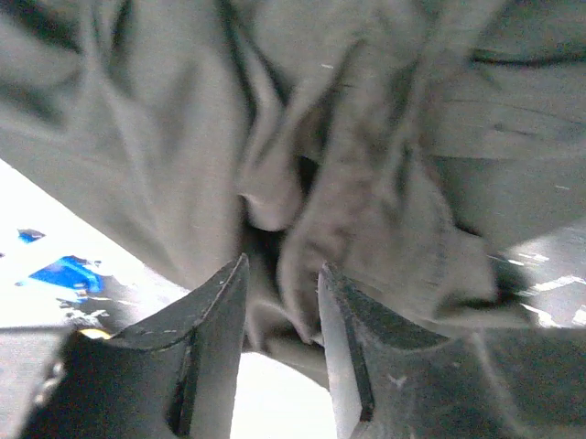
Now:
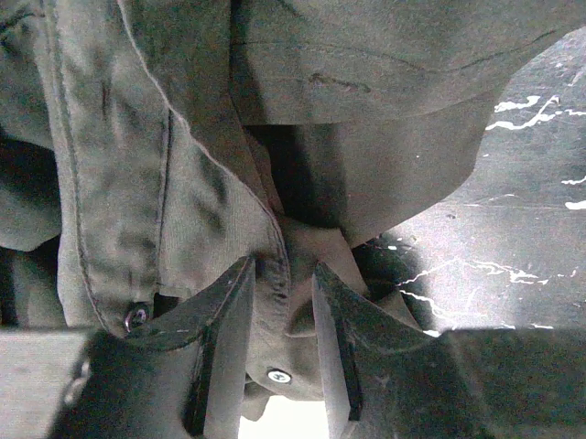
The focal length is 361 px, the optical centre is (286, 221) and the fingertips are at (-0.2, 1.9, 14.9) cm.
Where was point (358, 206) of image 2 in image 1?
[501, 222]
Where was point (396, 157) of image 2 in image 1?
[542, 187]
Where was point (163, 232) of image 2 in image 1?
[359, 228]
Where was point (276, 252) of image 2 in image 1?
[437, 249]
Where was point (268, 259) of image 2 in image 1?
[429, 253]
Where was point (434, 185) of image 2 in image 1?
[569, 211]
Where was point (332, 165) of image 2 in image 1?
[489, 189]
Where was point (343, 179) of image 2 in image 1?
[495, 201]
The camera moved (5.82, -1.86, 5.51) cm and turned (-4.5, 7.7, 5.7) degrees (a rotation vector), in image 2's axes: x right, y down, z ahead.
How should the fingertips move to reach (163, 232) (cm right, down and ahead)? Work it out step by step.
Same point in image 1: (359, 228)
Lens distortion: small
Without the rotation = (359, 228) rotated by (4.5, -7.7, -5.7) degrees = (309, 195)
Shift in x = 309 - 163 = 146 px
Pixels from centre = 309 - 286 = 23 px
Depth = (focal length * move right - pixels from centre * move ahead) / shift = (361 * 5.82 - 23 * 5.51) / 146 = (2101.02 - 126.73) / 146 = 1974.29 / 146 = 13.5 cm
Right of the camera = (x - centre x) * depth / focal length = (163 - 286) * 13.5 / 361 = -4.6 cm
Down from the camera = (y - centre y) * depth / focal length = (232 - 221) * 13.5 / 361 = 0.4 cm
From the fingertips = (right, down, depth) - fingertips = (-4.6, 0.4, 13.5) - (-0.2, 1.9, 14.9) = (-4.4, -1.5, -1.4) cm
Is that point where the fingertips would close? no
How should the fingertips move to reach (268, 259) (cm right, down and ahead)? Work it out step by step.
Same point in image 1: (429, 253)
Lens distortion: small
Without the rotation = (429, 253) rotated by (4.5, -7.7, -5.7) degrees = (376, 212)
Shift in x = 376 - 268 = 108 px
Pixels from centre = 376 - 286 = 90 px
Depth = (focal length * move right - pixels from centre * move ahead) / shift = (361 * 5.82 - 90 * 5.51) / 108 = (2101.02 - 495.9) / 108 = 1605.12 / 108 = 14.9 cm
Right of the camera = (x - centre x) * depth / focal length = (268 - 286) * 14.9 / 361 = -0.7 cm
Down from the camera = (y - centre y) * depth / focal length = (259 - 221) * 14.9 / 361 = 1.6 cm
From the fingertips = (right, down, depth) - fingertips = (-0.7, 1.6, 14.9) - (-0.2, 1.9, 14.9) = (-0.5, -0.3, 0.0) cm
Is that point where the fingertips would close? yes
